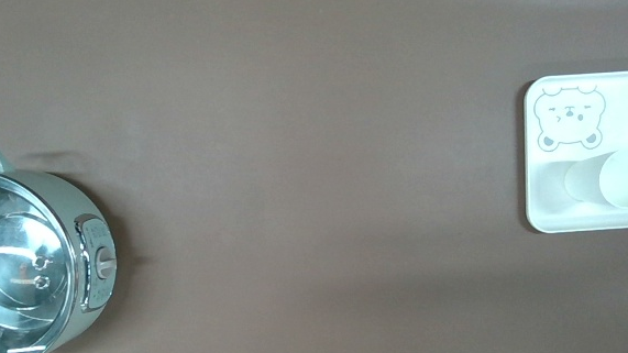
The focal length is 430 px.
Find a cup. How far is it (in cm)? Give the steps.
Location: (597, 179)
Edge pixels: (596, 156), (596, 202)
Span in pixels = 202 - 156 = 46 px
Physical span ≈ 6.2 cm
Depth = focal length · physical span / span in pixels = 430 · 6.2 / 46 = 58.0 cm
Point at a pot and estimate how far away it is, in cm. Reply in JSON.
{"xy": [20, 264], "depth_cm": 54.6}
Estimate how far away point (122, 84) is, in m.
0.601
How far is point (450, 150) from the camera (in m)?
0.613
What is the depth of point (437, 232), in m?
0.622
